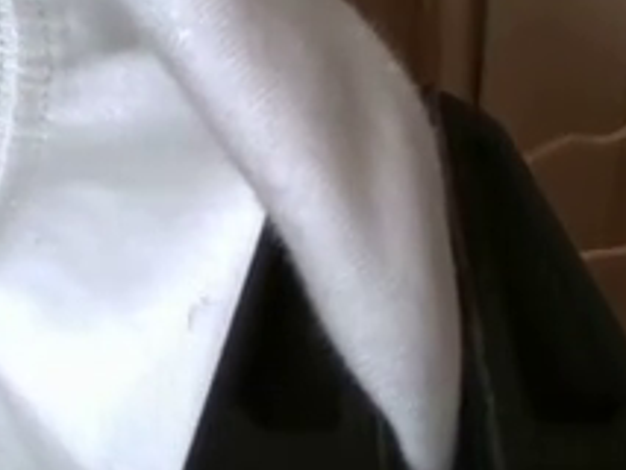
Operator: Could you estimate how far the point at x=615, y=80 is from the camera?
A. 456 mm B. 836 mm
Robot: B
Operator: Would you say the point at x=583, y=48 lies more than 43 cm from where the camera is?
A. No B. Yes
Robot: B
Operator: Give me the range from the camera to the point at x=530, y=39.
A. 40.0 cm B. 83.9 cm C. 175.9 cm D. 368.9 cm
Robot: B
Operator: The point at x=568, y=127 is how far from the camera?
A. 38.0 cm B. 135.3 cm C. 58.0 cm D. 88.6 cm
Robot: D
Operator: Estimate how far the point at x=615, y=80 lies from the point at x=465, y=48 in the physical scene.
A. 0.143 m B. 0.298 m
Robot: A
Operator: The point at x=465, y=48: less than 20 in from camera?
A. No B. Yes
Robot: A
